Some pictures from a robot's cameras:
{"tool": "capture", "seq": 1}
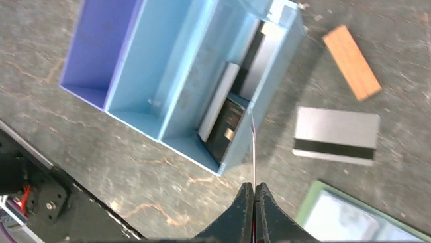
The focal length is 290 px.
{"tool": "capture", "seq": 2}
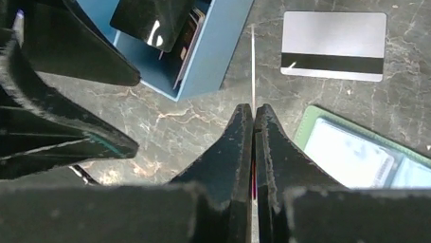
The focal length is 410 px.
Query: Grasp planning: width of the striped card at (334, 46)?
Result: about 0.053 metres
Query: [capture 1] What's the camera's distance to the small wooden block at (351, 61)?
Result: about 0.285 metres
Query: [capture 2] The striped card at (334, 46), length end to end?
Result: about 0.086 metres
